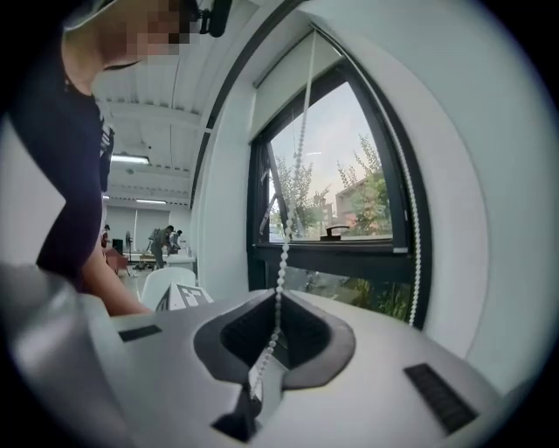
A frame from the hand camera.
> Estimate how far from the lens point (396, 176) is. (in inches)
9.5 in
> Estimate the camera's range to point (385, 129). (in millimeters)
241 mm
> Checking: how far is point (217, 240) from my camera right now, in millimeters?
658 mm
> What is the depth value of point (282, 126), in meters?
0.737 m
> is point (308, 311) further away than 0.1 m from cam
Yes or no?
no
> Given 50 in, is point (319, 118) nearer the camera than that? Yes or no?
yes
